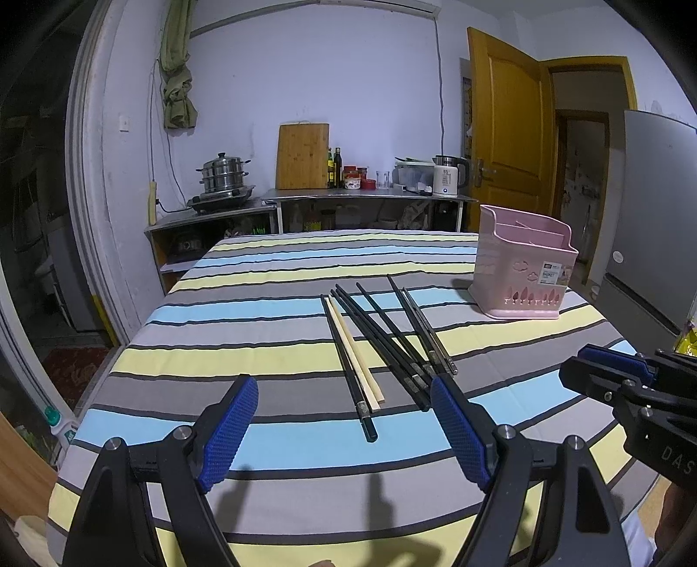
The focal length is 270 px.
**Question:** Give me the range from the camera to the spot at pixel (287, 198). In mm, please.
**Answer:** 1215

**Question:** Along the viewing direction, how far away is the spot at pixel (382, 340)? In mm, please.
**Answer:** 292

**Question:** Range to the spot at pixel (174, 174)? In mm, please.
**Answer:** 1336

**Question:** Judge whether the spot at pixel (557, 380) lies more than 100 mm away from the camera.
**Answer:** Yes

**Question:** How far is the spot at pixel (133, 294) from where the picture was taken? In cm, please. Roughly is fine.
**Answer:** 104

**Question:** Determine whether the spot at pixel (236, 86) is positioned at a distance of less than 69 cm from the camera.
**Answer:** No

